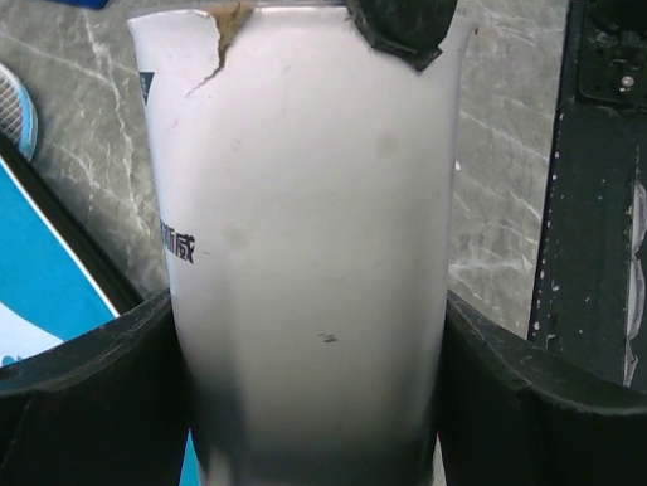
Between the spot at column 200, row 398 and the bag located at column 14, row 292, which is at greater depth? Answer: The bag located at column 14, row 292.
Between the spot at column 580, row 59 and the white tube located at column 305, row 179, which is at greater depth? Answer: The spot at column 580, row 59.
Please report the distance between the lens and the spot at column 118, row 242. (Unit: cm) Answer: Approximately 40.3 cm.
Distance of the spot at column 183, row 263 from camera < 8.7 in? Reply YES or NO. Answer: YES.
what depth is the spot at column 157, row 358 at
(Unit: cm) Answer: Approximately 10.5 cm.
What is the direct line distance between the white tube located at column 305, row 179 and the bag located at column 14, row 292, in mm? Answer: Approximately 334 mm.
